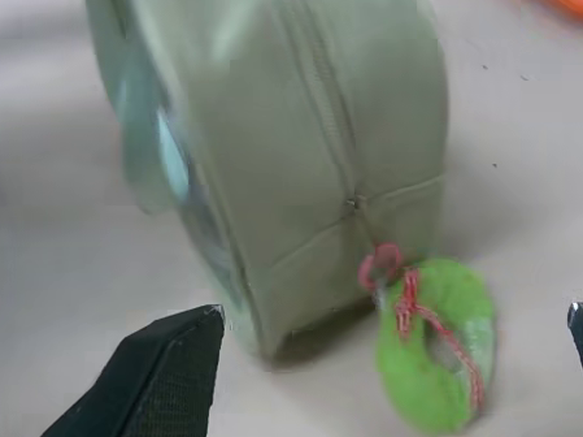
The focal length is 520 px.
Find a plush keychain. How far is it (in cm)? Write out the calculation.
Location: (436, 307)
Edge pixels: (377, 347), (492, 324)
Apparent size = √((492 - 377)² + (347 - 324)²) = 117 px
True size ≈ 5.3 cm
Distance from the camera = focal length · true size / apparent size = 520 · 5.3 / 117 = 23.6 cm
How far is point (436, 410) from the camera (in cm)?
20.8
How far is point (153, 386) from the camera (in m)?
0.068
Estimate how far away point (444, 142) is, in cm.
21.3
